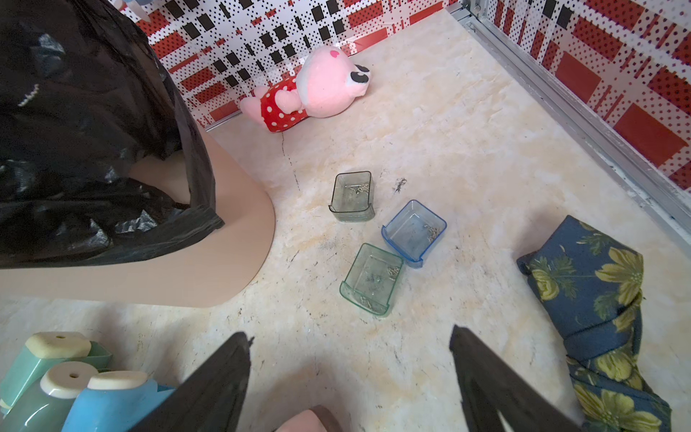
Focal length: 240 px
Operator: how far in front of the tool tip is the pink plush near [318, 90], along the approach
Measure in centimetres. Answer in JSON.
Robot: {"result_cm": 33.2}
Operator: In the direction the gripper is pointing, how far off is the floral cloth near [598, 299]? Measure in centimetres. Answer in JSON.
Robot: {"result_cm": 7.7}
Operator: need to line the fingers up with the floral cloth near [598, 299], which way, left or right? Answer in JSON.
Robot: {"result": "right"}
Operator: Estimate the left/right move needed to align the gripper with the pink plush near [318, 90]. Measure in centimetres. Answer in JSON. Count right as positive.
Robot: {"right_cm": -4.7}
